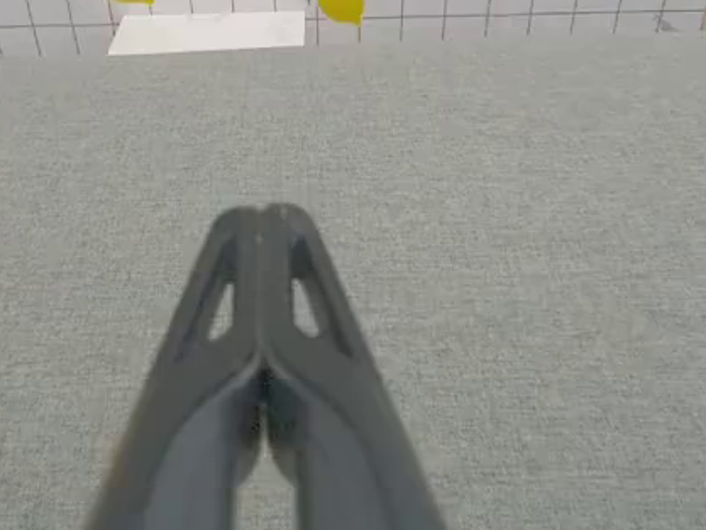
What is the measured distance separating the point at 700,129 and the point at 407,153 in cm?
12.7

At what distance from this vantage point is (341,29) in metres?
0.969

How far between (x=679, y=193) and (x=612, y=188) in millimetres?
25

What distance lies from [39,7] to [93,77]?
0.589 meters

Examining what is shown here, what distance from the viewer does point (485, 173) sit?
349mm

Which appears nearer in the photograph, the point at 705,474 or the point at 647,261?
the point at 705,474

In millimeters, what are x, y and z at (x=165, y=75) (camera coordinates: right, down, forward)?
(-99, -100, 422)

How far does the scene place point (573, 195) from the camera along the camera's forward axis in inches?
13.29

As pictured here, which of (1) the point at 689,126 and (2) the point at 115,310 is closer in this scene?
(2) the point at 115,310

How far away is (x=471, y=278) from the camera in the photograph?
0.303 metres

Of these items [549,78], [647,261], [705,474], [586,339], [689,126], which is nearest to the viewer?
[705,474]

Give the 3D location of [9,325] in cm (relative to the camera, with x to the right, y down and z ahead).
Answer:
(-12.1, 2.2, 28.1)

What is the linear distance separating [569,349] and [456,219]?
0.070 m

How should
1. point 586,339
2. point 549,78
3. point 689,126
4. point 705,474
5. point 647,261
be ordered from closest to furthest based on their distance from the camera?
point 705,474 → point 586,339 → point 647,261 → point 689,126 → point 549,78

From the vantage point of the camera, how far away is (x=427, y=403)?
0.264 m

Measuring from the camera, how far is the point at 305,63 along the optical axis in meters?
0.436

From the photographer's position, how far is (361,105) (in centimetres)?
39.3

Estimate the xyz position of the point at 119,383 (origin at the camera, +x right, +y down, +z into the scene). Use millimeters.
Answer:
(-76, 38, 265)

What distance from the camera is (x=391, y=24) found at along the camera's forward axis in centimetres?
96.9

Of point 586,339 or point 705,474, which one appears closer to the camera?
point 705,474

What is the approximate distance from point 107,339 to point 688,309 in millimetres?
194

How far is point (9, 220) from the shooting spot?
32.3 centimetres

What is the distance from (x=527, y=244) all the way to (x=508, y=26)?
72.9cm
